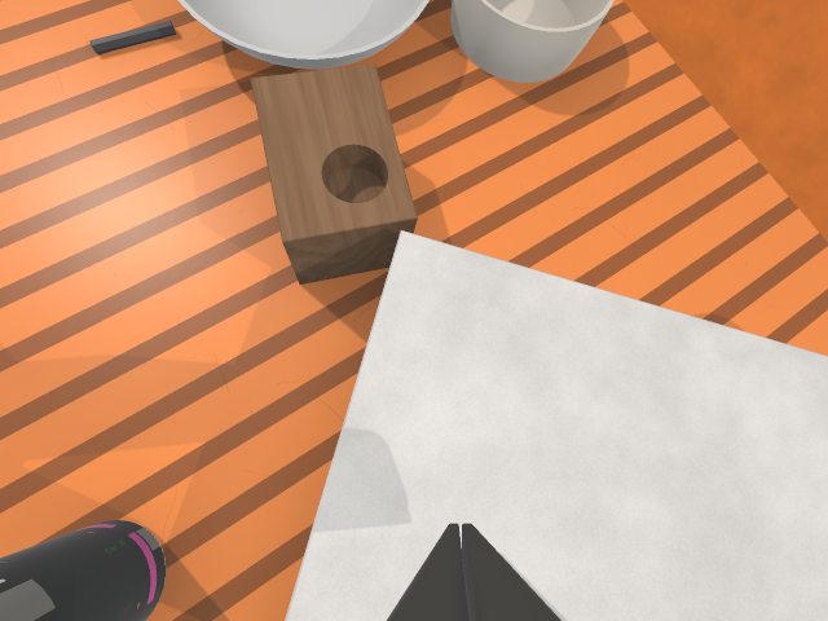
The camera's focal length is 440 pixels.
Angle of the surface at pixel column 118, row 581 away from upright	0 degrees
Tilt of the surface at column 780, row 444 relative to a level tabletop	0 degrees
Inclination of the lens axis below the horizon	74 degrees
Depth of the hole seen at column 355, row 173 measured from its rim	0.02 m
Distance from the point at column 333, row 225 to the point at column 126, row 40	0.21 m
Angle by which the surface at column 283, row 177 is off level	0 degrees
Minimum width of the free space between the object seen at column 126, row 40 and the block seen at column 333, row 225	0.11 m
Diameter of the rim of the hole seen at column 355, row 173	0.03 m
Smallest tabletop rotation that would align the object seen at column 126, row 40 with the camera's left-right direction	26 degrees
